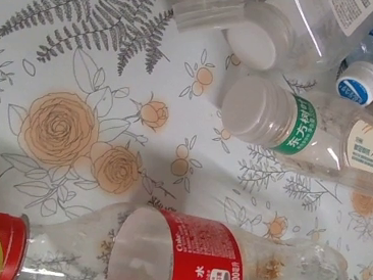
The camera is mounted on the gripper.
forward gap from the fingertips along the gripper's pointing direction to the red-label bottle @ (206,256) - 71 mm.
